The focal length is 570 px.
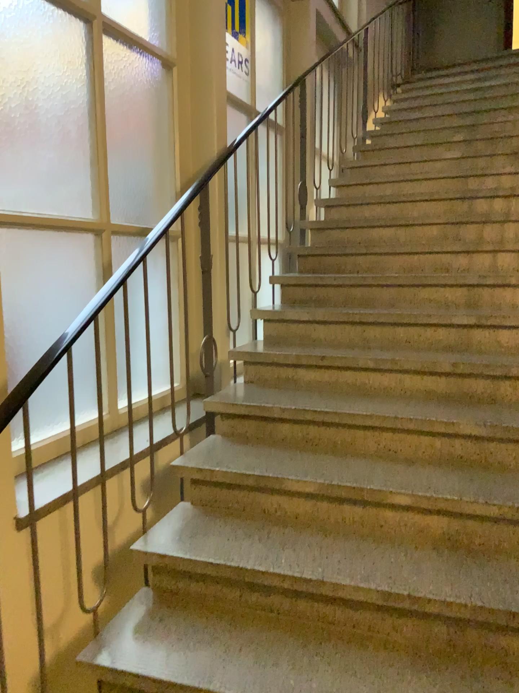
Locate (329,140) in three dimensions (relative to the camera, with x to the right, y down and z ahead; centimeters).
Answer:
(56, -155, 449)

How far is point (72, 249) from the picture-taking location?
7.43 ft

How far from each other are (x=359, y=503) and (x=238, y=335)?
1.40 metres

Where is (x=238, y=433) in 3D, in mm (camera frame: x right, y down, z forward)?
(-85, 392, 2385)

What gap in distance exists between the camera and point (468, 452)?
209 centimetres

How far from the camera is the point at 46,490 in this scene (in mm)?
1825

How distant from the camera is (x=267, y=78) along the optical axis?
4402mm

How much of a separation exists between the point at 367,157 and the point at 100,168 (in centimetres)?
279

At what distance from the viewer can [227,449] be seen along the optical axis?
2320mm

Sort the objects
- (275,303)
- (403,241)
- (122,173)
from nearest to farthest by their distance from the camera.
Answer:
(122,173), (275,303), (403,241)

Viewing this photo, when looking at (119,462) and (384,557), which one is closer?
(384,557)

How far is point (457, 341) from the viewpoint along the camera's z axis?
258cm

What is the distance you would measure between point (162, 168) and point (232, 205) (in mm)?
443

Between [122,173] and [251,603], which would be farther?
[122,173]

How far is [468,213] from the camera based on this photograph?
3.60m

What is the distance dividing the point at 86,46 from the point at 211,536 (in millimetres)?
1969

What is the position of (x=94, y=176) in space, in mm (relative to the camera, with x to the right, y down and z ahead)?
(-679, -674, 2375)

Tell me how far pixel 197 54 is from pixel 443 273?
174 centimetres

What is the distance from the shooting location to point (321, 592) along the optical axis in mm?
1696

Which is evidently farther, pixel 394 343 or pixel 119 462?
pixel 394 343

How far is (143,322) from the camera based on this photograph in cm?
204

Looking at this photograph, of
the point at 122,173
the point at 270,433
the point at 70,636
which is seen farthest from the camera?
the point at 122,173

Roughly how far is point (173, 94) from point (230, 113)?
77 cm
